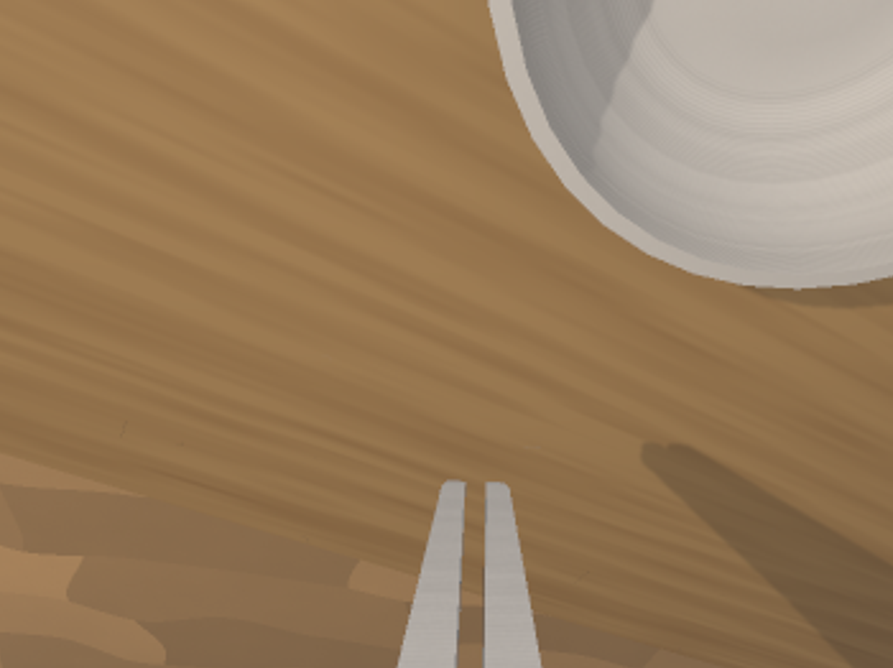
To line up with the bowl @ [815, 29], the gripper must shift right.
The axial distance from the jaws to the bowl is 4.9 centimeters.
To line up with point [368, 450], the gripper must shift left.
